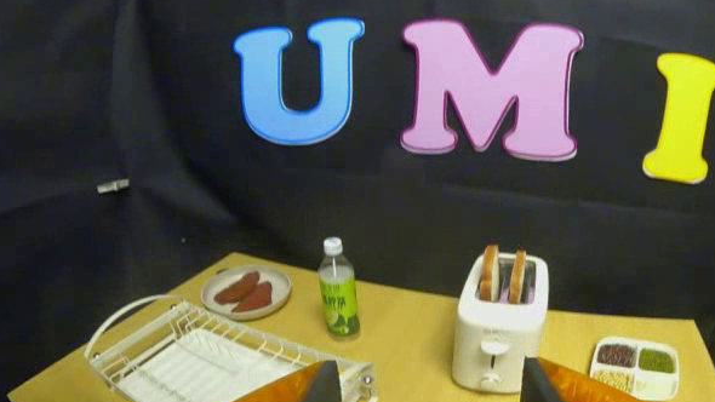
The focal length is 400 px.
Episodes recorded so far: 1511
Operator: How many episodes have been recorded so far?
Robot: 1511 episodes
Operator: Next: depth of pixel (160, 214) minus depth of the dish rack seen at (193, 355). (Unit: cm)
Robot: 51.8 centimeters
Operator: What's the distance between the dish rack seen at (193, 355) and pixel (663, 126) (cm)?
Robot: 99.6 centimeters
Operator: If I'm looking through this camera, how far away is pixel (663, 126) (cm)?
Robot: 58.6 centimeters
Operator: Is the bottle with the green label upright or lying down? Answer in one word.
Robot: Upright
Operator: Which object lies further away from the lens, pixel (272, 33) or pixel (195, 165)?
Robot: pixel (195, 165)
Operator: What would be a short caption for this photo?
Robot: Kitchen items on a table below colorful letters
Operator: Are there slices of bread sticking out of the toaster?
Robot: Yes, two slices
